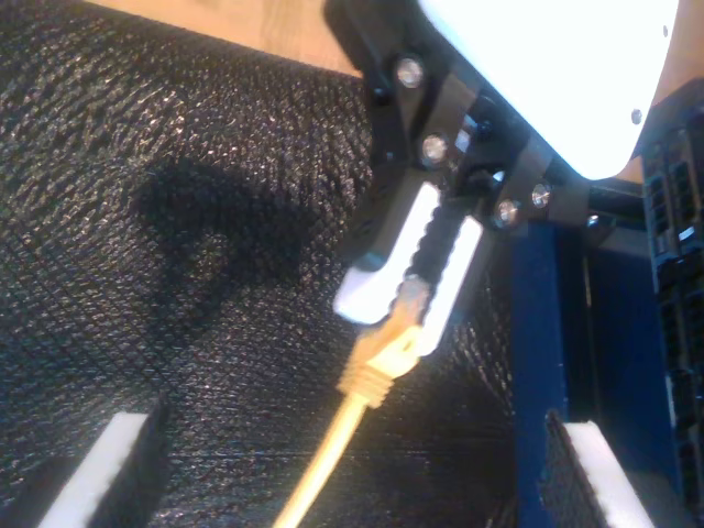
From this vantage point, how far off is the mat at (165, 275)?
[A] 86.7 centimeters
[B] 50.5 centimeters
B

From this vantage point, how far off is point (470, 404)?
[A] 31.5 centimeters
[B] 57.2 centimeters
B

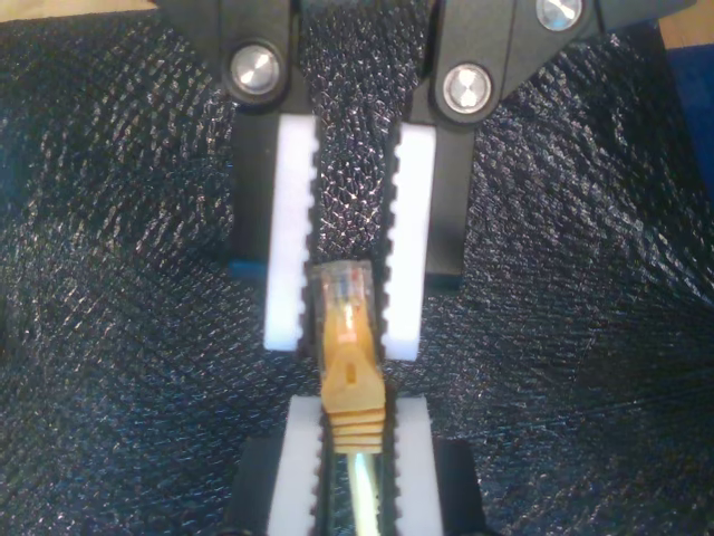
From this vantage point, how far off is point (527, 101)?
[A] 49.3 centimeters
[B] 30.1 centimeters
A

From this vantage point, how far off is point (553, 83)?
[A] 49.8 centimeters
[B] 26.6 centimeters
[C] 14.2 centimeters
A

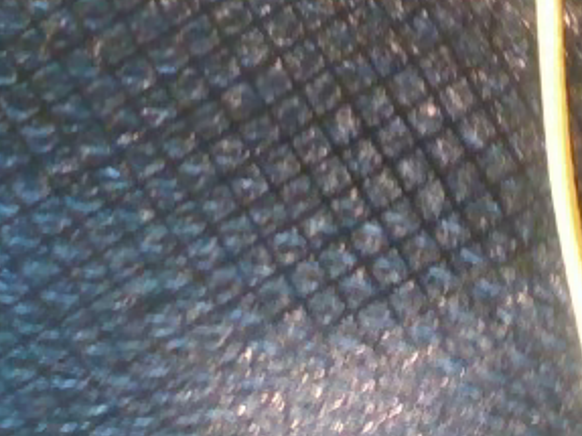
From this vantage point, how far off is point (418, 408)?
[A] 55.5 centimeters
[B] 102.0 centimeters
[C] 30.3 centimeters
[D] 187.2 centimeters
C

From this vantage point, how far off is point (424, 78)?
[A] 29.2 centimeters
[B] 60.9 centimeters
A

